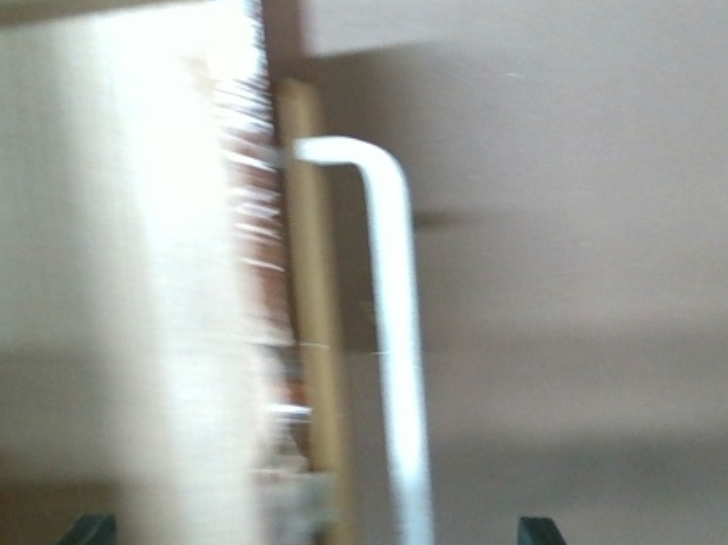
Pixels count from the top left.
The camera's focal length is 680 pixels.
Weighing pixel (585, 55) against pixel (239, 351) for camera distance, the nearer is pixel (239, 351).
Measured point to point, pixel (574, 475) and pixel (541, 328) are 0.086 metres apart.
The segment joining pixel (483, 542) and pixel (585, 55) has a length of 0.278 metres.
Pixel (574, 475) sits 0.380 metres from the camera.
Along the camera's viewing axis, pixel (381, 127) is 0.376 metres out.
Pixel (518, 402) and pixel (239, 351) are 0.186 metres apart.
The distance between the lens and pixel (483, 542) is 0.397 metres.
